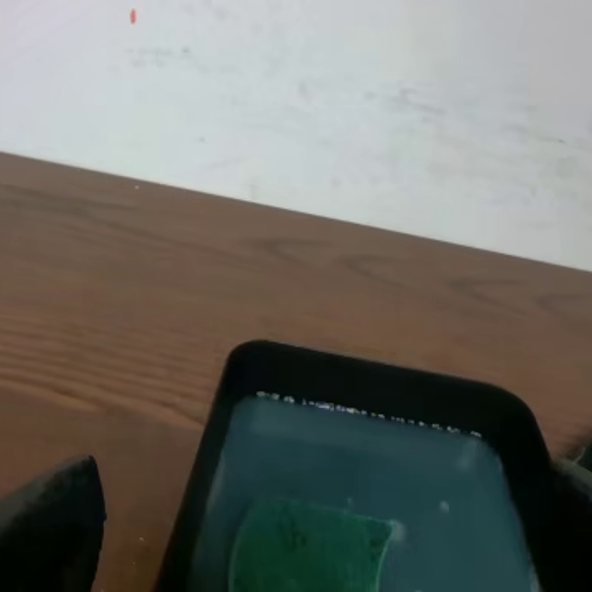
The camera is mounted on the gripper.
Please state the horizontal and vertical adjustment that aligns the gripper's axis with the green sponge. It needs 4 mm left and 132 mm down.
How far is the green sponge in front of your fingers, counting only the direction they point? About 92 mm along the axis.
